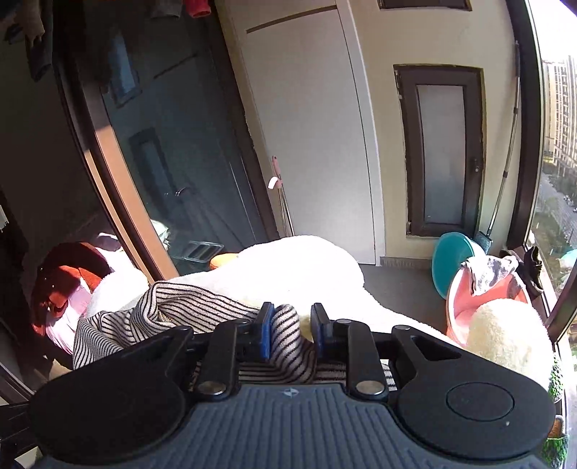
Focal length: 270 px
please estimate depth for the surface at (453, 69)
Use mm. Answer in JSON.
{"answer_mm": 875}
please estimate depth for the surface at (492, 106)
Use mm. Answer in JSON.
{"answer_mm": 875}
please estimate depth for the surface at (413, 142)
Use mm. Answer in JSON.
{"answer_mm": 1192}
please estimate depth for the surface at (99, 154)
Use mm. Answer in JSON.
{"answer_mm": 703}
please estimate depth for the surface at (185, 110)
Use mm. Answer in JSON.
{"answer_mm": 1385}
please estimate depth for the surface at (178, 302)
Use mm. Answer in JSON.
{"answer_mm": 169}
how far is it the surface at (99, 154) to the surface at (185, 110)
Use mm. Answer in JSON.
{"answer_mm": 845}
